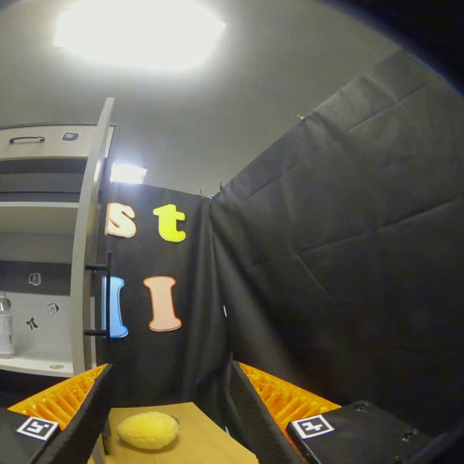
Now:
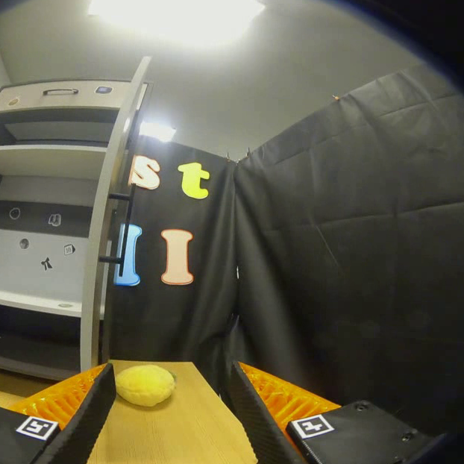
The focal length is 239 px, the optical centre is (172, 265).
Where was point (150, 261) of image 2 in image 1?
[136, 311]
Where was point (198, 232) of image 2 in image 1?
[181, 276]
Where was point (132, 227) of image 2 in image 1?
[114, 279]
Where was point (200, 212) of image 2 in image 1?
[180, 256]
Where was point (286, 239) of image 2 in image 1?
[268, 272]
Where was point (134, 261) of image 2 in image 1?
[120, 313]
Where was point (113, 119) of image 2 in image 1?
[82, 169]
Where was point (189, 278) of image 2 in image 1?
[177, 323]
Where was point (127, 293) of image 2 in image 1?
[117, 346]
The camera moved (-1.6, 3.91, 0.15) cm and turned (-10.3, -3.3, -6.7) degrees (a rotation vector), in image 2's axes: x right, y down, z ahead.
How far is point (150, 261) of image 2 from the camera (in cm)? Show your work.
Match in image 1: (136, 311)
Lens distortion: too large to triangulate
Depth by eye: about 108.4 cm
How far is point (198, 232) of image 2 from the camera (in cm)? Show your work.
Match in image 1: (181, 276)
Lens distortion: too large to triangulate
Depth by eye: about 117.6 cm
